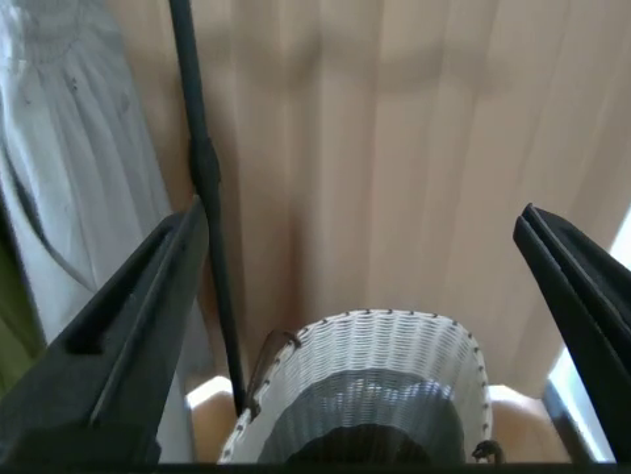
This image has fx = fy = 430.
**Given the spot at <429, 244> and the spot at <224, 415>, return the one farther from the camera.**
The spot at <224, 415>

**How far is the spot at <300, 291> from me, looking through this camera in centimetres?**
~88.7 cm

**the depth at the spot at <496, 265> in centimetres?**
~90.6 cm

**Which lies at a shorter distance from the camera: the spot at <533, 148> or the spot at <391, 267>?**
The spot at <533, 148>

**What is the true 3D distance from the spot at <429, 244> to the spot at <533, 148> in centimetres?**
~25.6 cm

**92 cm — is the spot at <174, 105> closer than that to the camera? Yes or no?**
Yes

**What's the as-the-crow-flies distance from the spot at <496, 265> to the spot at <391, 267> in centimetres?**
~23.6 cm

